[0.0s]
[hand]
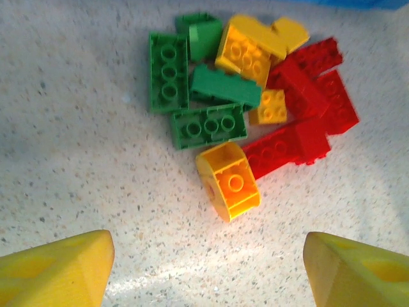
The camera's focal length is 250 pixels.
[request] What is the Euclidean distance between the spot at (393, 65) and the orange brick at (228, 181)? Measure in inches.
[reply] 11.6 inches.
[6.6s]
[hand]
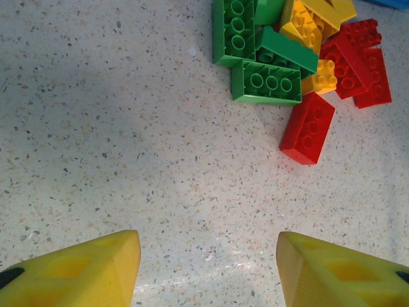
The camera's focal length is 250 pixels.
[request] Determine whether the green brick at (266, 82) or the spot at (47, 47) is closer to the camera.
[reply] The spot at (47, 47).
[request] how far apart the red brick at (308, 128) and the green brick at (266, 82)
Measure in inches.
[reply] 2.3 inches.
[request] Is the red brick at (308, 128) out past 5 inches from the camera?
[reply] Yes.
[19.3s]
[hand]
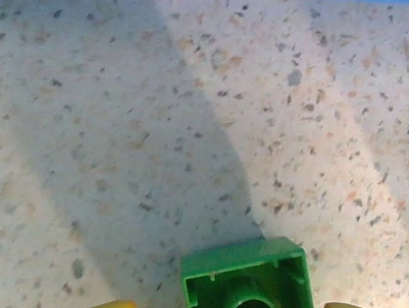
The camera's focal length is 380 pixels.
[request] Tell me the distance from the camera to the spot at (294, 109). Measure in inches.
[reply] 4.6 inches.
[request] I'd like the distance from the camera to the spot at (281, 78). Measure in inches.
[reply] 4.6 inches.
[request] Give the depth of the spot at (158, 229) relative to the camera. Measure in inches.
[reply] 4.4 inches.
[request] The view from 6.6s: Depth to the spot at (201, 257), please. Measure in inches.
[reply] 8.2 inches.
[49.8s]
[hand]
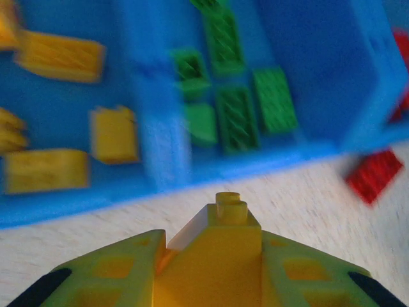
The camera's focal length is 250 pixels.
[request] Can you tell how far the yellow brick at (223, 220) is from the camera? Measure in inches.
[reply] 3.1 inches.
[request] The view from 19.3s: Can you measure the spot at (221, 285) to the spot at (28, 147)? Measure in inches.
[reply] 2.7 inches.
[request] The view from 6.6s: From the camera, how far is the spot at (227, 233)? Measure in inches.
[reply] 8.6 inches.
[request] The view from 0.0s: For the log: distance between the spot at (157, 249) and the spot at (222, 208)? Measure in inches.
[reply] 2.7 inches.
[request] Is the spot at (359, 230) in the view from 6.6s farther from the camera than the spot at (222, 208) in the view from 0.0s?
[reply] Yes.
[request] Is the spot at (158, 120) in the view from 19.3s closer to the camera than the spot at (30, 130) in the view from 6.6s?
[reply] Yes.
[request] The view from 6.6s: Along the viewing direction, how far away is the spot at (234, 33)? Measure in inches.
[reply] 8.5 inches.
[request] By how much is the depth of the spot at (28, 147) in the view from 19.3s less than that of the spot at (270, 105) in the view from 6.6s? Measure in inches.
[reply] 5.3 inches.
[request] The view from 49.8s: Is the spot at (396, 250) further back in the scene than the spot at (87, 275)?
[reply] Yes.
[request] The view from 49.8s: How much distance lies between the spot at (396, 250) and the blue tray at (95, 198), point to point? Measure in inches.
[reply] 11.7 inches.
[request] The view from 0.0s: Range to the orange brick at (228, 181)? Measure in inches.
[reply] 7.8 inches.
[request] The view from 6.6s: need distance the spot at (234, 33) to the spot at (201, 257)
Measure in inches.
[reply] 7.6 inches.
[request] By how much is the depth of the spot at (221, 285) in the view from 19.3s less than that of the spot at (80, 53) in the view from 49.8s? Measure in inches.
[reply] 4.4 inches.
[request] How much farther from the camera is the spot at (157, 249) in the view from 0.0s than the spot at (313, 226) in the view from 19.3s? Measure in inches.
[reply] 4.0 inches.
